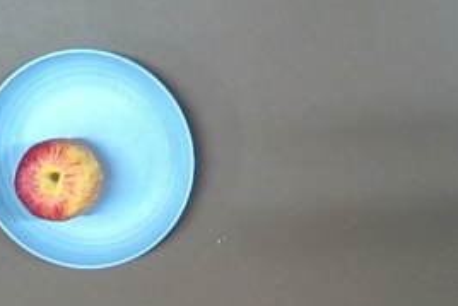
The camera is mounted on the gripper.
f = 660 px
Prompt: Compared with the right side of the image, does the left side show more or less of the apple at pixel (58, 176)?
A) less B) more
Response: B) more

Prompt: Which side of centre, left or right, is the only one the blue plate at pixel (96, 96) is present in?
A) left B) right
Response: A) left

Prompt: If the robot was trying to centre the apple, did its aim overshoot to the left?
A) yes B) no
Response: B) no

